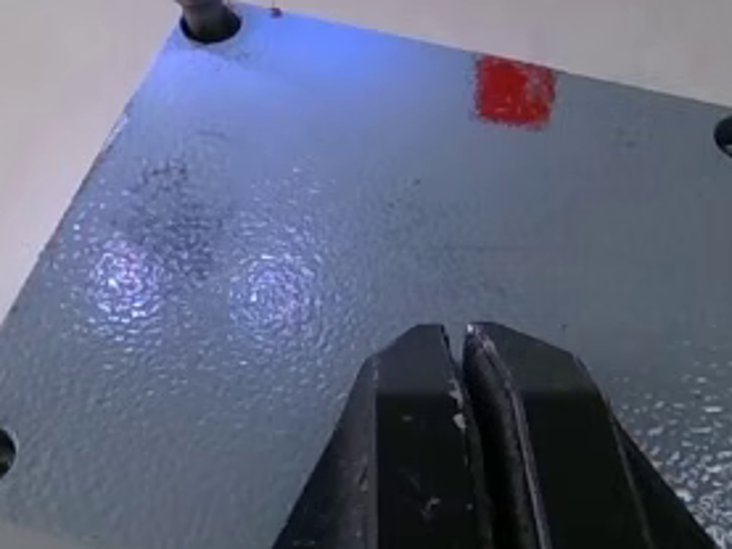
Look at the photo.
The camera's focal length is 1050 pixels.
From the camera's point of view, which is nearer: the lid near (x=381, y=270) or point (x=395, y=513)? Point (x=395, y=513), it seems.
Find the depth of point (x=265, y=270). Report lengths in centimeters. It's roughly 11.7 cm from the lens.
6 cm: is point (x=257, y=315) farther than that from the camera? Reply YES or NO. YES
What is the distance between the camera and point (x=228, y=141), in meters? Looks like 0.126 m.
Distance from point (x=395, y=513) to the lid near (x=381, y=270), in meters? About 0.051 m apart.
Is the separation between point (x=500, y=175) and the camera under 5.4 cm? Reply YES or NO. NO
